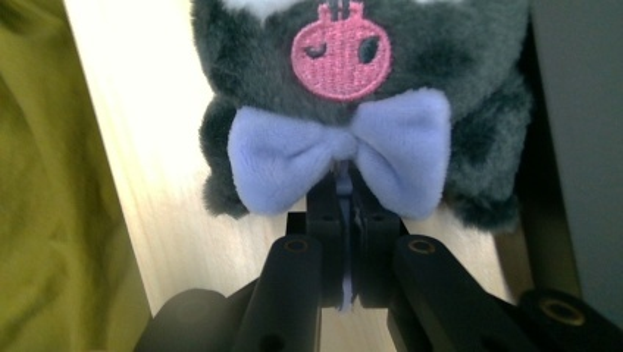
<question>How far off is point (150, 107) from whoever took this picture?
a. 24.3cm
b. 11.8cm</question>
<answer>b. 11.8cm</answer>
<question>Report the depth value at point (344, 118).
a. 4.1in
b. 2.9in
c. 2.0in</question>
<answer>b. 2.9in</answer>
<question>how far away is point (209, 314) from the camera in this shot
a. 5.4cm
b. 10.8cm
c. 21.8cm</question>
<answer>a. 5.4cm</answer>
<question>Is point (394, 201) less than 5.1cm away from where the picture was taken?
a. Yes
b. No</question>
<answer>b. No</answer>
